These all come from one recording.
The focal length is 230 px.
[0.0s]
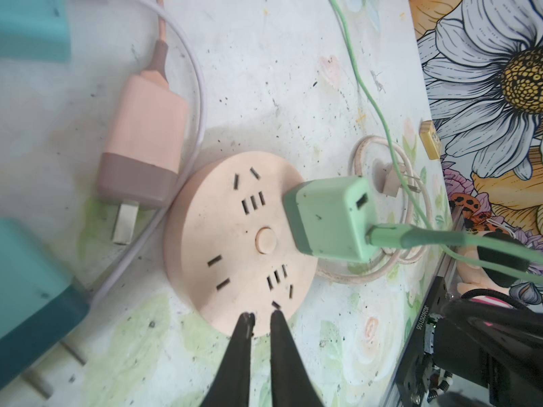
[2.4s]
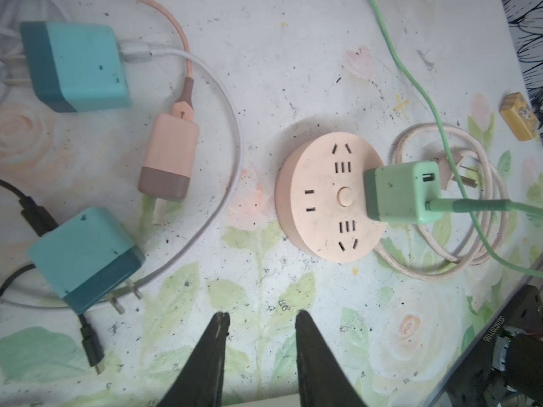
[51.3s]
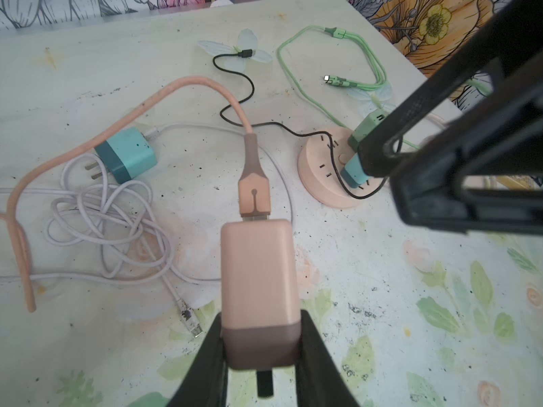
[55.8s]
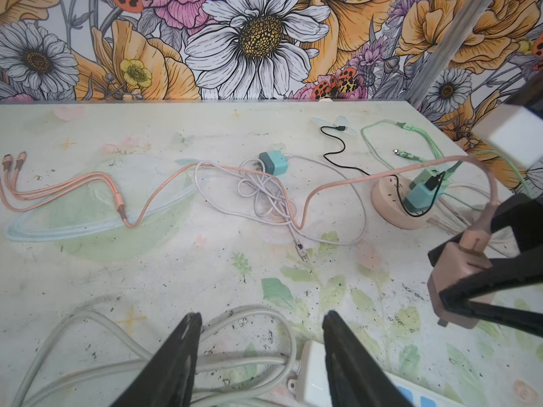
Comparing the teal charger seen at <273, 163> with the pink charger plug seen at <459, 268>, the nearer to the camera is the pink charger plug.
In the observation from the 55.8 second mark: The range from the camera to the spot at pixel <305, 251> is 13.6 inches.
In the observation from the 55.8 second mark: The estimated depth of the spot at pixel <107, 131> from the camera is 16.6 inches.
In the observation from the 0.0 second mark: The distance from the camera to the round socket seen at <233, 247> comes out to 4.8 inches.
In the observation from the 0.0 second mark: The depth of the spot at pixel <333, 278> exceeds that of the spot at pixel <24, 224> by 5.0 inches.
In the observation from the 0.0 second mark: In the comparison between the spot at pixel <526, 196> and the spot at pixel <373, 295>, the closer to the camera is the spot at pixel <373, 295>.
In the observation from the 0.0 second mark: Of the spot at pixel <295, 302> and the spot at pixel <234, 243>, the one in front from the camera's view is the spot at pixel <234, 243>.
